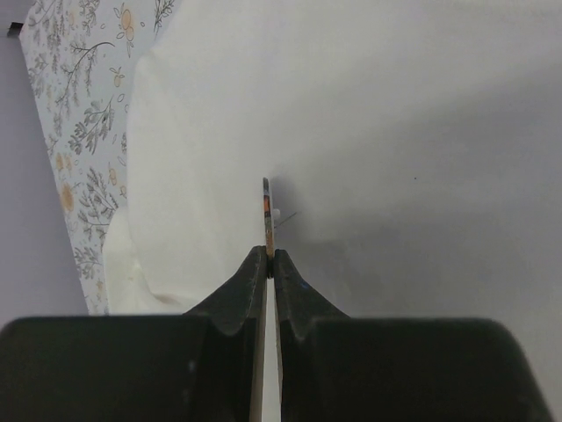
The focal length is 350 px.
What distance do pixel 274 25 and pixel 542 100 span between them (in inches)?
4.10

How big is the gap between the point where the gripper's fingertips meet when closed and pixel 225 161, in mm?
62

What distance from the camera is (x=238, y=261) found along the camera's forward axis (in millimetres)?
192

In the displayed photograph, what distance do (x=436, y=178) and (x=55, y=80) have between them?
35.8 centimetres

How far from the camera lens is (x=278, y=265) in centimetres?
11.9

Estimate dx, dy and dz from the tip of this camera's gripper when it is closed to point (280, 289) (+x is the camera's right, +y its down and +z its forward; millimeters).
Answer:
(3, 3, -53)

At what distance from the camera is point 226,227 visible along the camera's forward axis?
19.3cm

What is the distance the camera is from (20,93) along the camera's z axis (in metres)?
0.419

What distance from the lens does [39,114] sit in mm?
374

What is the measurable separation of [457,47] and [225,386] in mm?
113

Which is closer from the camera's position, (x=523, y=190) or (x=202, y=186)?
(x=523, y=190)

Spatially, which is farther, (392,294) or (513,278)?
(392,294)

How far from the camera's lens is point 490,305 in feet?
0.363

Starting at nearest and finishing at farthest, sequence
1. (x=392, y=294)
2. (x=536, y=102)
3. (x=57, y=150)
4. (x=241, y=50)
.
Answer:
(x=536, y=102) < (x=392, y=294) < (x=241, y=50) < (x=57, y=150)

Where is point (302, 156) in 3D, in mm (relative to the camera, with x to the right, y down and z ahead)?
(12, -25, 150)

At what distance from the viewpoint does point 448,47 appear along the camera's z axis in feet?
0.347

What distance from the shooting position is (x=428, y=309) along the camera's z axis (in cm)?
12.5

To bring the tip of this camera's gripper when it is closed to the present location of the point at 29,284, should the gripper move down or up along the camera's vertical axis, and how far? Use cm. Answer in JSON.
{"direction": "down", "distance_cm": 6.4}

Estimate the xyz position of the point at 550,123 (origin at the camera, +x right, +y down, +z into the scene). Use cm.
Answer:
(7.5, -2.5, 9.3)

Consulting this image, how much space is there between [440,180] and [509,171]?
2.0cm

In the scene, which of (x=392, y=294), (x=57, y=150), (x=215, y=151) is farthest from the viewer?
(x=57, y=150)

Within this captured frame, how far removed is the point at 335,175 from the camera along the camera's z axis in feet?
0.462

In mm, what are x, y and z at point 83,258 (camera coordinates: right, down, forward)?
(-202, 46, 363)

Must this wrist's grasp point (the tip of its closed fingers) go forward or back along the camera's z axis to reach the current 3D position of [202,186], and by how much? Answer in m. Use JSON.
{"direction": "forward", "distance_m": 0.046}

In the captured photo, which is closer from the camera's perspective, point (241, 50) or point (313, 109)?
point (313, 109)

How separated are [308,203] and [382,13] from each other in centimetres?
7.6

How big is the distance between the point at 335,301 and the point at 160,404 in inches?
5.13
